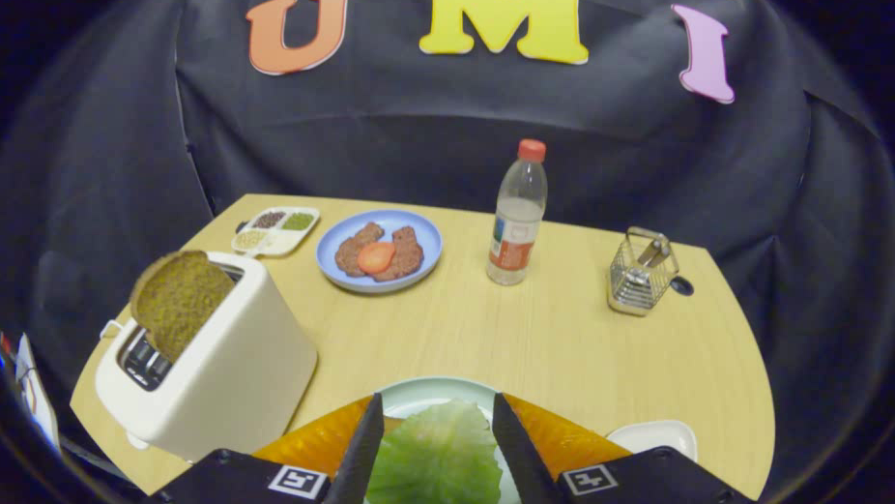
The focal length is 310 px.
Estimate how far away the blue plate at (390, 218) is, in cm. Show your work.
Real size ≈ 21.3 cm
Opposite edges: (316, 251), (441, 251)
Size in pixels = 441 - 316 = 125 px
Distance = focal length * real size / size in pixels = 310 * 21.3 / 125 = 52.8 cm
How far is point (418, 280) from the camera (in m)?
0.477
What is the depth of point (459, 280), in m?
0.478
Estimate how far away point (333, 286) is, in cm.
45.7
